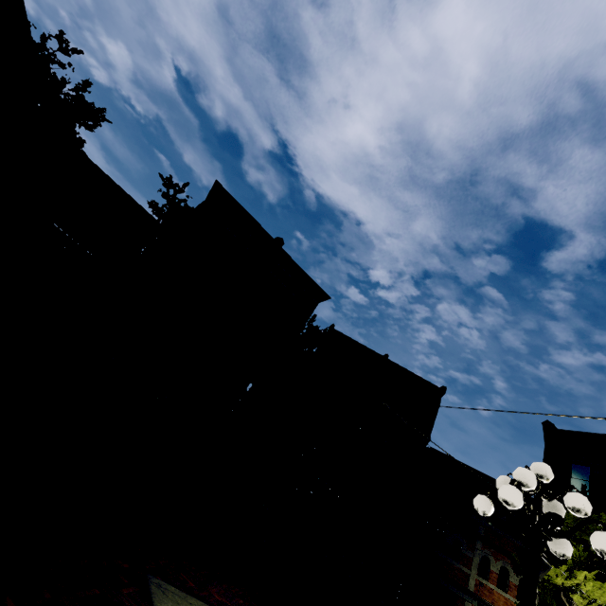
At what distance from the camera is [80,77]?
74.0 m

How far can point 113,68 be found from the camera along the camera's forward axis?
7644 centimetres

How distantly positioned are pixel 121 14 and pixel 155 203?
322ft

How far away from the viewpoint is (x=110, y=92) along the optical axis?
77125 mm

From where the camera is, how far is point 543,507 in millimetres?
3975

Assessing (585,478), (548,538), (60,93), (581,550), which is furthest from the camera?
(585,478)

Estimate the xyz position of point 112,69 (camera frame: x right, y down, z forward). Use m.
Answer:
(-48.09, -58.83, 76.38)

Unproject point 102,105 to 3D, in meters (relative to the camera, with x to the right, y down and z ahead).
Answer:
(-50.89, -50.17, 77.00)

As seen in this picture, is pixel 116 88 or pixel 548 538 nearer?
pixel 548 538

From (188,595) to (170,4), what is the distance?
113m

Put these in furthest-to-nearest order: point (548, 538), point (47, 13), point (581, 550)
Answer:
point (47, 13), point (581, 550), point (548, 538)

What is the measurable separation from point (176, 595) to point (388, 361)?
2181cm

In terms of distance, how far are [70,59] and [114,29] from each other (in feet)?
42.6

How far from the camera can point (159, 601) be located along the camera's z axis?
4.01m

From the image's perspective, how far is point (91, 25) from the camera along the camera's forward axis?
240 ft

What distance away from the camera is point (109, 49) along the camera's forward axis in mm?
75375

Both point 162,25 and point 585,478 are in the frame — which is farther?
point 162,25

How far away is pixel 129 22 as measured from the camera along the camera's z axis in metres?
75.6

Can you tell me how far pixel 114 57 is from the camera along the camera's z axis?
76062mm

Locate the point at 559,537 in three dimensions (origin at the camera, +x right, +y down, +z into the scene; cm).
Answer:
(292, 267, 346)

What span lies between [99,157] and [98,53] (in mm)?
24254

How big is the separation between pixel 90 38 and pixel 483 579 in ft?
379

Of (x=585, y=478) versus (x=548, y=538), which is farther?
(x=585, y=478)
